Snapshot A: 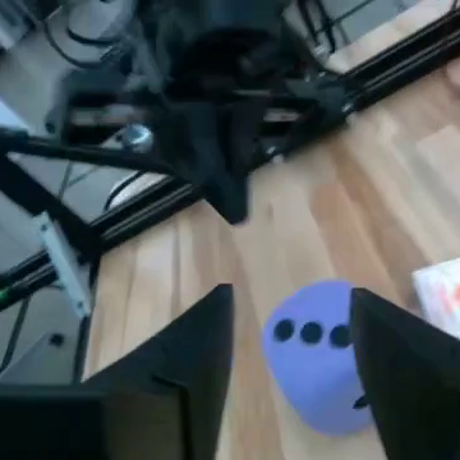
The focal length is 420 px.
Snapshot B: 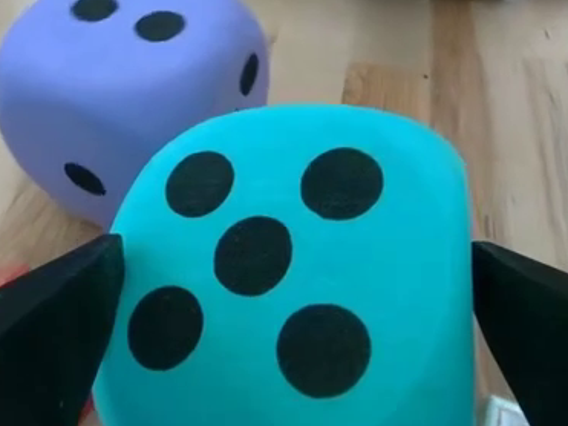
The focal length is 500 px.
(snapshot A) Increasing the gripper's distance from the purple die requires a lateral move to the left.
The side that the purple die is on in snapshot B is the left.
